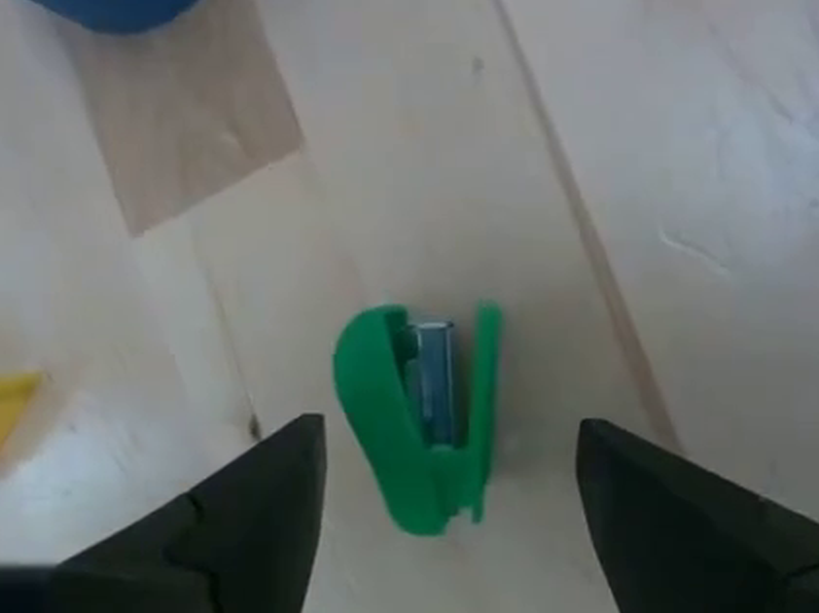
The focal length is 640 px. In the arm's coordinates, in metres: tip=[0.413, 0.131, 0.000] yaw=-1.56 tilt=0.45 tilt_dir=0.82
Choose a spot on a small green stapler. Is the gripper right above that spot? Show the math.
Small green stapler: at (423, 417)
Spot straight below the gripper: (454, 442)
Error right in the image ≈ -0.005 m
Error up in the image ≈ 0.005 m
Image right, in the arm's axes = (cos(yaw), sin(yaw)) = (cos(-1.56), sin(-1.56)) = (0.011, -1.000)
Image up, in the arm's axes = (-sin(yaw), cos(yaw)) = (1.000, 0.011)
Move = error right × image right + error up × image up = -0.005 × (0.011, -1.000) + 0.005 × (1.000, 0.011) = (0.005, 0.005) m
New position = tip + move = (0.413, 0.131) + (0.005, 0.005) = (0.418, 0.136) m
Distance to move = √(0.005² + 0.005²) = 0.007 m
Lined up (within 0.02 m)? 0.007 < 0.02, so yes
